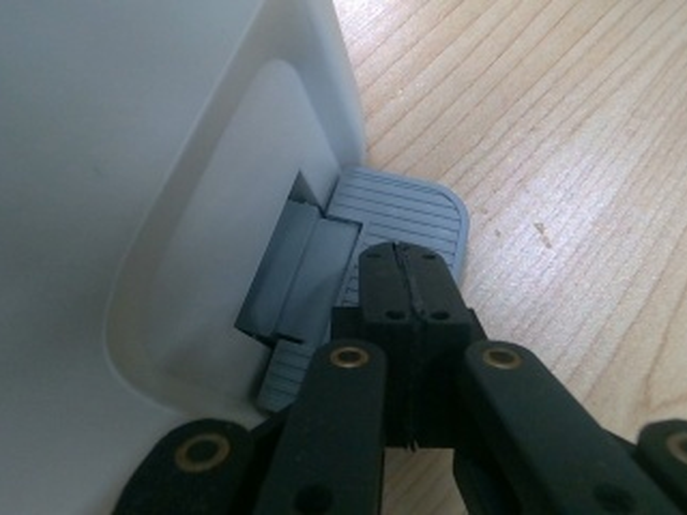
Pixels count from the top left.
Give me the range from the camera to the surface at 593,243. Use meters.
Roughly 0.121 m.
Pick the nearer of the surface at 630,380 and the surface at 655,54.
The surface at 630,380.
Give the 3D distance separating the surface at 625,417 and the surface at 593,243. Use meters.
Roughly 0.043 m.
For the log: distance between the surface at 288,74 and the surface at 192,383? Use meters.
Roughly 0.060 m.
How much distance lies between the surface at 655,54 and the surface at 636,125, point to point? Use meters.
Roughly 0.027 m.
What's the depth of the surface at 636,125 in this frame? Use meters.
Roughly 0.131 m.
